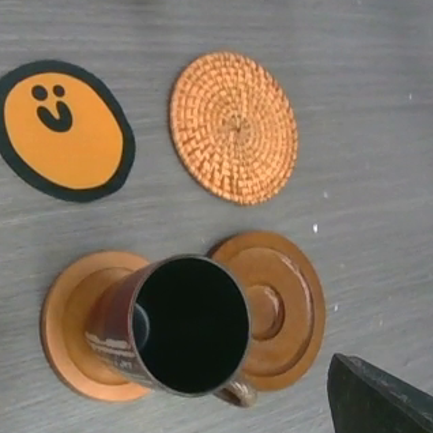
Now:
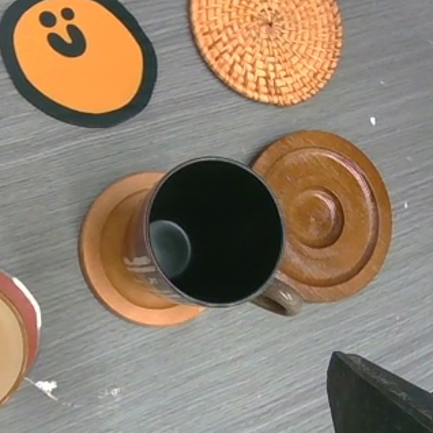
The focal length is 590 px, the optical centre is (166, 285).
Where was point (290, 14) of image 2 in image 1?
[256, 124]
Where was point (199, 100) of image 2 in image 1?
[168, 188]
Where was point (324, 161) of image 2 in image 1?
[273, 260]
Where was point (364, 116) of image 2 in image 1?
[308, 223]
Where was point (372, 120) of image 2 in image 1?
[314, 228]
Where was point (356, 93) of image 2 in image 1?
[303, 202]
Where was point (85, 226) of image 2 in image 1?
[49, 296]
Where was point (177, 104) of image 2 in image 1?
[148, 189]
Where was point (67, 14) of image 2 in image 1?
[58, 91]
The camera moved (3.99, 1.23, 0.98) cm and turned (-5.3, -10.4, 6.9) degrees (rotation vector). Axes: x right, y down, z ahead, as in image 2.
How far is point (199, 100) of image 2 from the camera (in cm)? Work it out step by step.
In image 1: (168, 188)
Lens distortion: small
With the camera's turn undone = (168, 188) rotated by (5.3, 10.4, -6.9) degrees = (262, 123)
Disparity in x = 262 − 199 = 63 px
Pixels from centre = 262 − 166 = 96 px
Depth = (focal length × move right − pixels from centre × move ahead) / disparity = (590 × 3.99 − 96 × 0.98) / 63 = (2354.1 − 94.08) / 63 = 2260.02 / 63 = 35.9 cm
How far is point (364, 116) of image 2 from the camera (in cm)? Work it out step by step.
In image 1: (308, 223)
Lens distortion: small
With the camera's turn undone = (308, 223) rotated by (5.3, 10.4, -6.9) degrees = (418, 137)
Disparity in x = 418 − 364 = 54 px
Pixels from centre = 418 − 166 = 252 px
Depth = (focal length × move right − pixels from centre × move ahead) / disparity = (590 × 3.99 − 252 × 0.98) / 54 = (2354.1 − 246.96) / 54 = 2107.14 / 54 = 39.0 cm
